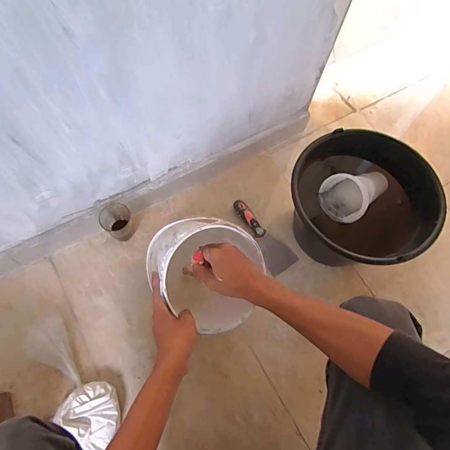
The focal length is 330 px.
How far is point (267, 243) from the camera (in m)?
0.77
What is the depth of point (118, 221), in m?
0.72
